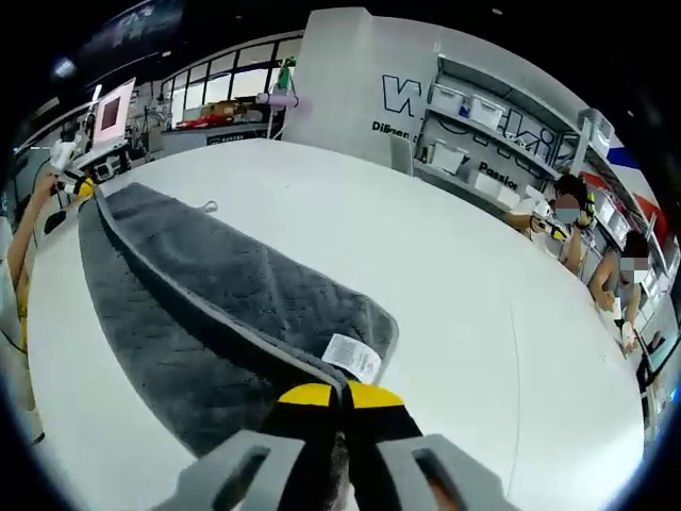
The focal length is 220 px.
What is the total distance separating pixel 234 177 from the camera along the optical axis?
465mm

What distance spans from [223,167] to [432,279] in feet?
1.973

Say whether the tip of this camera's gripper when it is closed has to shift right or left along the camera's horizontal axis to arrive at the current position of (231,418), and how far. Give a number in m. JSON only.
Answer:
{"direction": "left", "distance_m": 0.083}

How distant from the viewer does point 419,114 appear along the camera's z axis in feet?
6.029

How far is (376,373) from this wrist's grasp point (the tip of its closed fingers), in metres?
0.052

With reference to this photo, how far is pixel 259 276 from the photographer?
0.680 feet

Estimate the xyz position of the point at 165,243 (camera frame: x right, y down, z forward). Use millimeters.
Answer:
(-236, -41, 229)

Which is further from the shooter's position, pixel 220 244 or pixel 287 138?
pixel 287 138

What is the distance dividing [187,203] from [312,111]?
2557 millimetres

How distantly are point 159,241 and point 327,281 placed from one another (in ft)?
0.794

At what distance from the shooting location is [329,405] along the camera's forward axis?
3.16 inches

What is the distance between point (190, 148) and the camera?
172.3 cm

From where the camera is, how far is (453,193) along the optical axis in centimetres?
201.3

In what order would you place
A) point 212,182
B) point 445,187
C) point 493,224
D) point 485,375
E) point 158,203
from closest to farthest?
point 485,375 → point 158,203 → point 212,182 → point 493,224 → point 445,187

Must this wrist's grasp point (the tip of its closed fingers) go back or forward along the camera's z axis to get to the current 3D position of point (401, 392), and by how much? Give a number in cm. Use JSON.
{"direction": "forward", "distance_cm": 3.7}

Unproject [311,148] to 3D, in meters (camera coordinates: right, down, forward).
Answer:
(-0.140, -0.580, 0.910)

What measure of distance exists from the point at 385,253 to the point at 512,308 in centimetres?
23.9

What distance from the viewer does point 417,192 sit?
0.662m

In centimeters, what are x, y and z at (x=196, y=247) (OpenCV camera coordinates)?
(-18.0, -3.3, 23.3)

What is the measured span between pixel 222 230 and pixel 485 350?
36.9cm

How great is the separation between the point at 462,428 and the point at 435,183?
2349 millimetres

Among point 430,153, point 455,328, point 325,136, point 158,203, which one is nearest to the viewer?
point 455,328

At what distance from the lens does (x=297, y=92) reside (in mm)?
2004

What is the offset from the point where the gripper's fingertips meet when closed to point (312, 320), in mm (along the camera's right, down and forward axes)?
(-36, -15, 59)

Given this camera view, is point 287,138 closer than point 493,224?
No

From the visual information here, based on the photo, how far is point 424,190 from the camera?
2.331ft

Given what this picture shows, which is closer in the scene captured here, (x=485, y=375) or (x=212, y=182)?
(x=485, y=375)
